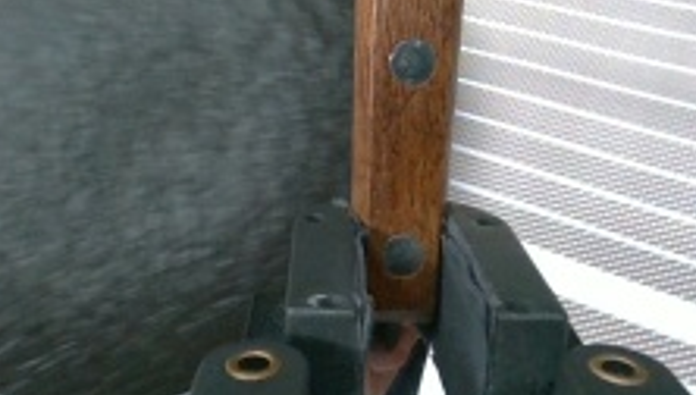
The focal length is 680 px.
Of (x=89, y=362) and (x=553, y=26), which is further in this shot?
(x=553, y=26)

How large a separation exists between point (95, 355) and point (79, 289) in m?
0.028

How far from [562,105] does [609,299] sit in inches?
2.66

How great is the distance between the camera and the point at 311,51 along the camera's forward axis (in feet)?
0.812

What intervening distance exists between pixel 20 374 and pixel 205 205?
0.079m

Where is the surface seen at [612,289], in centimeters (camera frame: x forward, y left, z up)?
(20.0, -7.7, -2.7)

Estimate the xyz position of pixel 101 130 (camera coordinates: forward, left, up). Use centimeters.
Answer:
(26.0, 9.5, 2.6)

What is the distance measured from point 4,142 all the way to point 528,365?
9.80 inches

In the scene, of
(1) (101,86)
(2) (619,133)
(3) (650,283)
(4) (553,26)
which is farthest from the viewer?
(1) (101,86)

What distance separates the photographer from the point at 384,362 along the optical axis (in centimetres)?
8.9

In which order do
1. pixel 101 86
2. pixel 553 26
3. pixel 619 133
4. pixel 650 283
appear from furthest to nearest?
pixel 101 86, pixel 553 26, pixel 619 133, pixel 650 283

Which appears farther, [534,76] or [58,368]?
[534,76]

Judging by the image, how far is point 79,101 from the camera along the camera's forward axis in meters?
0.267

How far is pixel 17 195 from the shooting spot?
25.3 centimetres

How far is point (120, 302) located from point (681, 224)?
17.6 centimetres

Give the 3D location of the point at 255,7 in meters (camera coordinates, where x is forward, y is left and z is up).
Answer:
(0.263, 0.036, 0.073)

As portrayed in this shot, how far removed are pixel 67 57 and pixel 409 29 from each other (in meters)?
0.236

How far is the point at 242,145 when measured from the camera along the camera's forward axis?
9.48 inches

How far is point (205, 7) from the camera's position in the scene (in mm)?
270

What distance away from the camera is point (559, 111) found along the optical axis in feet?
0.749

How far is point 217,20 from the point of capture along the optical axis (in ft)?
0.877

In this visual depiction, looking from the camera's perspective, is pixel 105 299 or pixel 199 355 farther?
pixel 105 299

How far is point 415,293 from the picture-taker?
0.296 feet
